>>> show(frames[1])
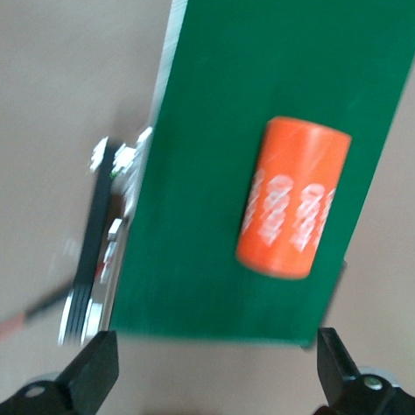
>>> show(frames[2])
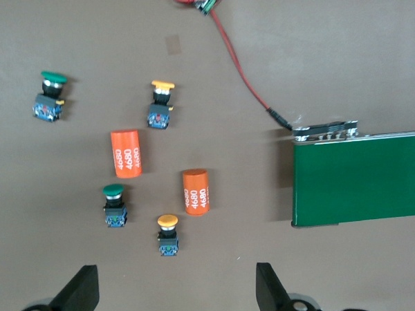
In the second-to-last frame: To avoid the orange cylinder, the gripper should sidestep left.
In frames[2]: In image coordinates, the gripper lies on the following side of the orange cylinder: right.
